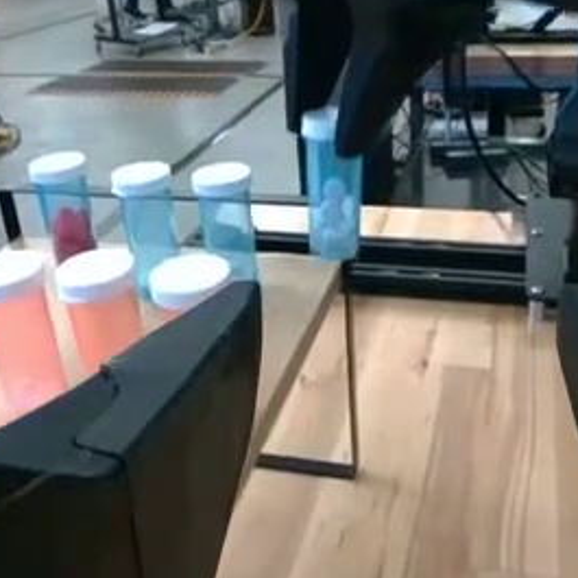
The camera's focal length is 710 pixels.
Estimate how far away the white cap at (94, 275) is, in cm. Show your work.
True span ~ 2.4 cm
Edges: (55, 282), (130, 269)
Apparent span = sqrt((130 - 55)**2 + (282 - 269)**2) = 76 px
Distance from the camera = focal length * true span / apparent span = 710 * 2.4 / 76 = 22.4 cm
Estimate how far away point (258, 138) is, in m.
3.542
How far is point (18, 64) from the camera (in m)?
5.120
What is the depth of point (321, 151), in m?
0.275
